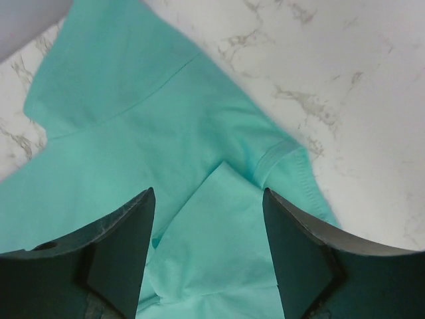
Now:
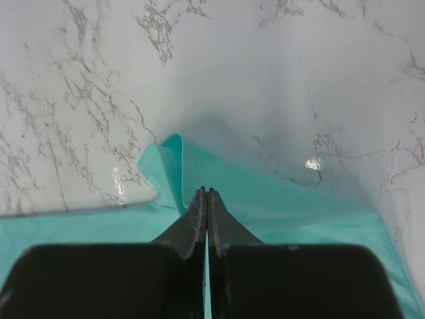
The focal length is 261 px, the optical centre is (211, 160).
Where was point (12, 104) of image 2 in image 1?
out of view
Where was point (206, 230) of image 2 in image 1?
on the gripper
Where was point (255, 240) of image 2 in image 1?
on the gripper
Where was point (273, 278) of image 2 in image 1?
on the gripper
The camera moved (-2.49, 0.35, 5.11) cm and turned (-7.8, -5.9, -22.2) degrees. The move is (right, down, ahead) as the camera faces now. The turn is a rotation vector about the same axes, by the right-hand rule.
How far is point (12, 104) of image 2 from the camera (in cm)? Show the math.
In image 1: out of view, so can't triangulate
Estimated depth ≈ 28.4 cm
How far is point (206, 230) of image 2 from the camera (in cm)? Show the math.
In image 1: it moves with the camera, so can't triangulate
Estimated depth ≈ 9.1 cm
